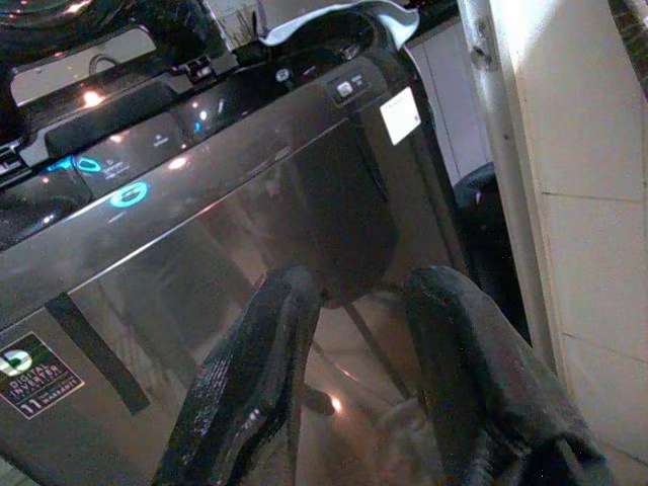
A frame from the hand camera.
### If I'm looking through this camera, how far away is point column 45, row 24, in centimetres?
About 53.1 cm.

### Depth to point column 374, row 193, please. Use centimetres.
About 42.1 cm.

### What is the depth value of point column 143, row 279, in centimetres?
About 30.8 cm.

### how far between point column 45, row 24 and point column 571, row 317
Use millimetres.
About 802 mm.

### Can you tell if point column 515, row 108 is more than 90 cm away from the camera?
No.

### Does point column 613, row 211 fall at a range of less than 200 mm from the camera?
No.

